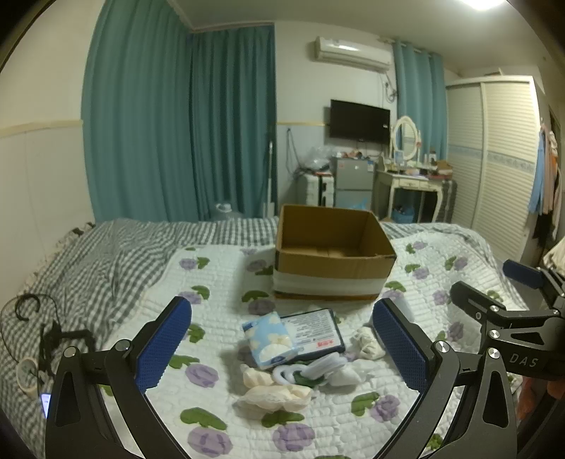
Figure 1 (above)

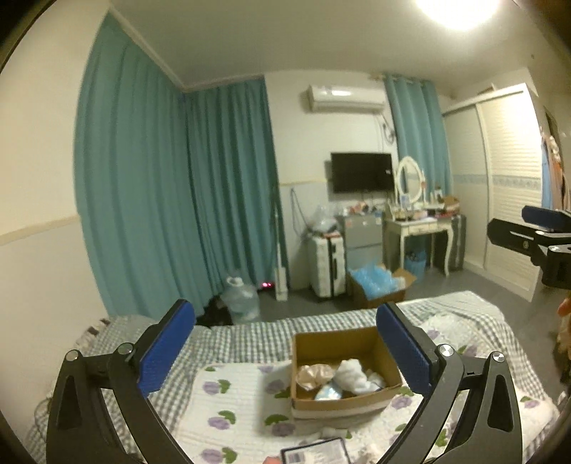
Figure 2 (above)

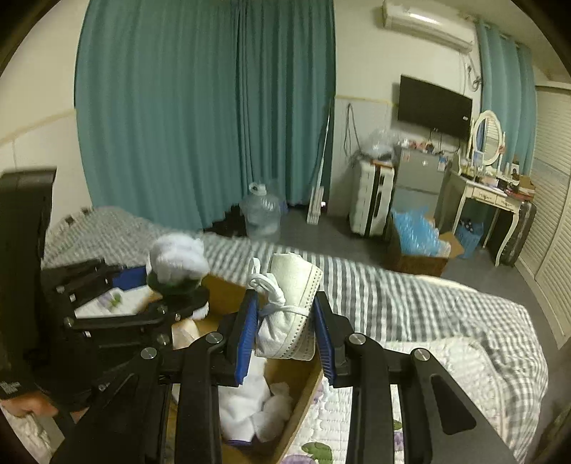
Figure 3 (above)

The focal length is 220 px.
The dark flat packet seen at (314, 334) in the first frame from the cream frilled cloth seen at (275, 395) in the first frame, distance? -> 10.6 cm
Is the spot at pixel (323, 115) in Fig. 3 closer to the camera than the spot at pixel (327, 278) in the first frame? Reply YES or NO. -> NO
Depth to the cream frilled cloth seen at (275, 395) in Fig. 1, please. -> 18.1 cm
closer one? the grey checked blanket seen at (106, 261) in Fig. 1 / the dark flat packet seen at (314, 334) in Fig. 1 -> The dark flat packet
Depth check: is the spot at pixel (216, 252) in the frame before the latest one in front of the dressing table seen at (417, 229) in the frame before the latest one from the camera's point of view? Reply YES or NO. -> NO
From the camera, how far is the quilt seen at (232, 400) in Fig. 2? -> 40.5 cm
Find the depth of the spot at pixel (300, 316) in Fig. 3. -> 10.8 cm
